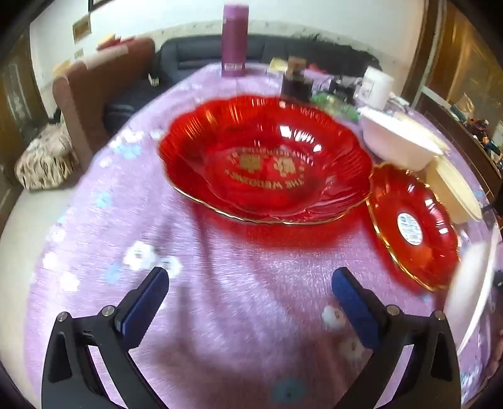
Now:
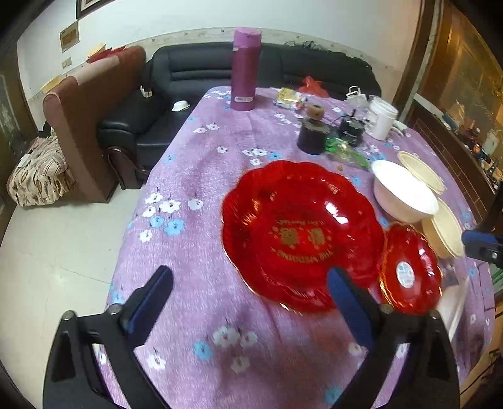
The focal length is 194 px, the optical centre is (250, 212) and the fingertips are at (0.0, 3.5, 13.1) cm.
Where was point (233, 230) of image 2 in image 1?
[178, 146]
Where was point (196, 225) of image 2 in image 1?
[152, 150]
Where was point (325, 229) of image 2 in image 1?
[297, 160]
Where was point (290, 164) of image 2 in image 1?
[258, 97]
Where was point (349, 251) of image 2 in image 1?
[324, 180]
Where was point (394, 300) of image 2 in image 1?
[396, 255]
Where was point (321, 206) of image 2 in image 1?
[293, 137]
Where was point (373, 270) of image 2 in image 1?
[357, 200]
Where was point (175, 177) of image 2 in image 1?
[146, 116]
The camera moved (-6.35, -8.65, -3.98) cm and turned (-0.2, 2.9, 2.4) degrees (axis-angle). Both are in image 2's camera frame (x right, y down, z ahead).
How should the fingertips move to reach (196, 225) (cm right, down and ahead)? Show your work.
In image 1: (152, 150)
Lens distortion: too large to triangulate
Depth by eye ≈ 23.3 cm
Right of the camera ≈ -6.7 cm
Down from the camera ≈ 1.7 cm
From the fingertips = (right, down, depth) - fingertips = (-6.7, 1.7, 23.3) - (0.0, 3.5, 13.1) = (-6.7, -1.8, 10.2) cm
Between the fingers? no
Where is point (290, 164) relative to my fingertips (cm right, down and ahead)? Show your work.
In image 1: (258, 97)
Lens distortion: too large to triangulate
Depth by eye ≈ 25.6 cm
Right of the camera ≈ 5.5 cm
Down from the camera ≈ -6.5 cm
From the fingertips = (right, down, depth) - fingertips = (5.5, -6.5, 25.6) - (0.0, 3.5, 13.1) = (5.5, -10.0, 12.5) cm
Between the fingers? no
